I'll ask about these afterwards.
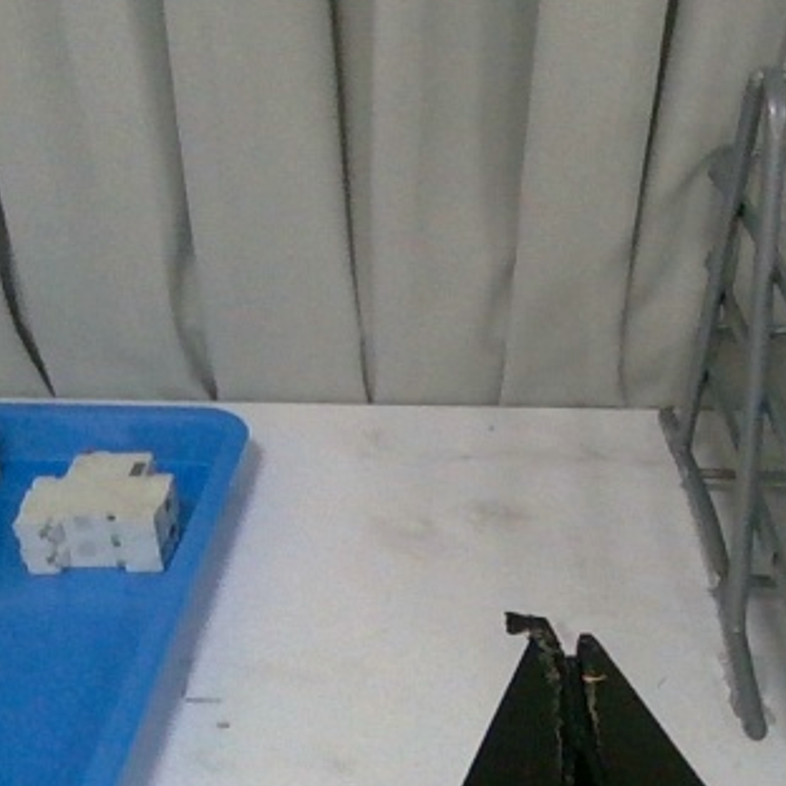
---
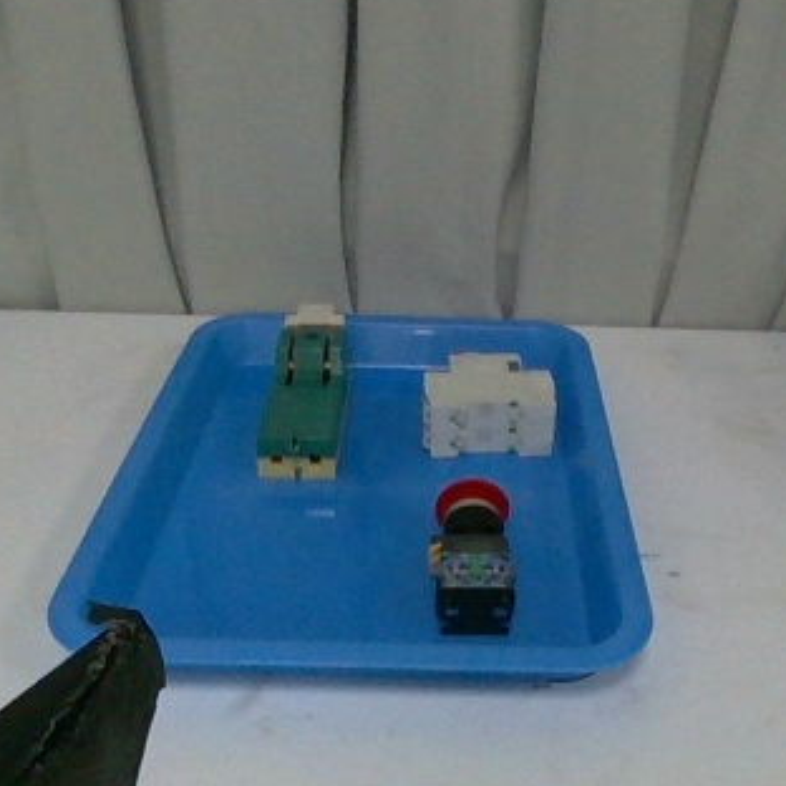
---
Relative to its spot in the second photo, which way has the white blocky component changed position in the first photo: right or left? left
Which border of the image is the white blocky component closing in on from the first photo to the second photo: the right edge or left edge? right edge
